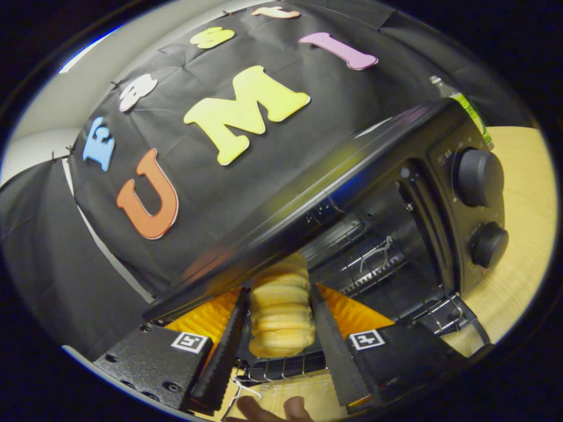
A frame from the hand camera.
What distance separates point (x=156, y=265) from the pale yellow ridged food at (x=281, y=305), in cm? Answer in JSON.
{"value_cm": 69.1}
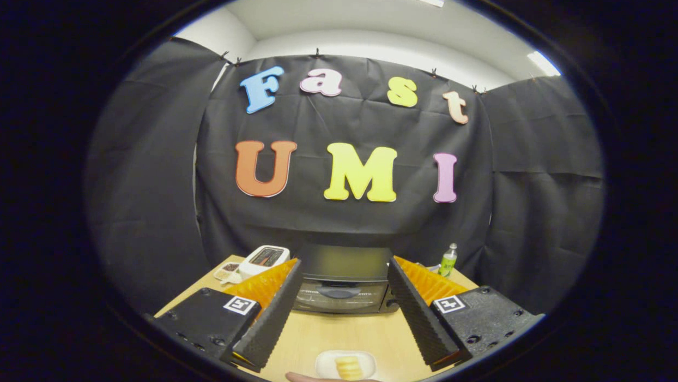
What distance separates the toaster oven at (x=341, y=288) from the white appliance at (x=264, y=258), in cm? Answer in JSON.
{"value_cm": 28.3}
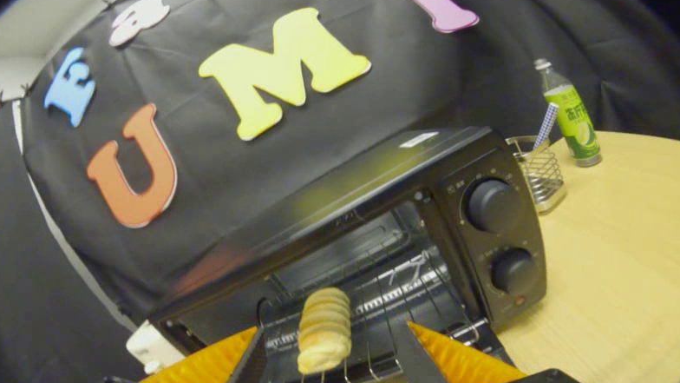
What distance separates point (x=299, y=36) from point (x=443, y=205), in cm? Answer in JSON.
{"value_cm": 64.5}
